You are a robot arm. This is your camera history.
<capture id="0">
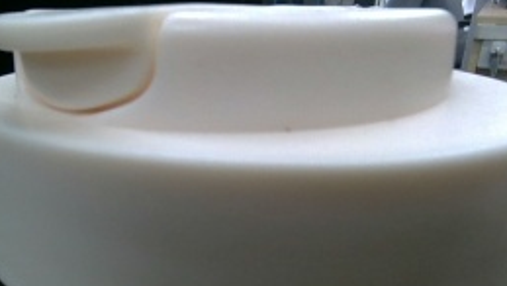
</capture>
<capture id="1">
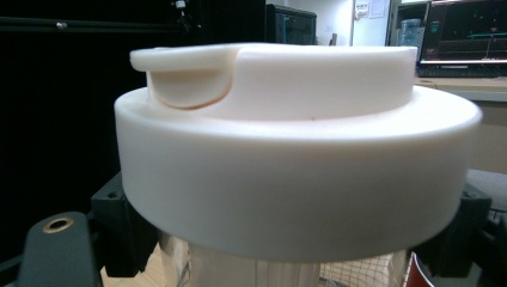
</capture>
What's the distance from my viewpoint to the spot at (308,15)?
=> Approximately 160 cm.
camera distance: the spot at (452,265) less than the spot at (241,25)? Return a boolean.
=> True
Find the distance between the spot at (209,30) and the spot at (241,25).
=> Approximately 16 cm.
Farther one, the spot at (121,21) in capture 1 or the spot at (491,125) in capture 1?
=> The spot at (491,125) in capture 1.
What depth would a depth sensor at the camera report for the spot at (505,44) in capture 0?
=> Approximately 137 cm.
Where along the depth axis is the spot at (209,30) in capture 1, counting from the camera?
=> Approximately 129 cm.
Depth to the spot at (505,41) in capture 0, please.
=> Approximately 137 cm.
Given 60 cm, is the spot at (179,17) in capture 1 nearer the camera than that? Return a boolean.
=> False
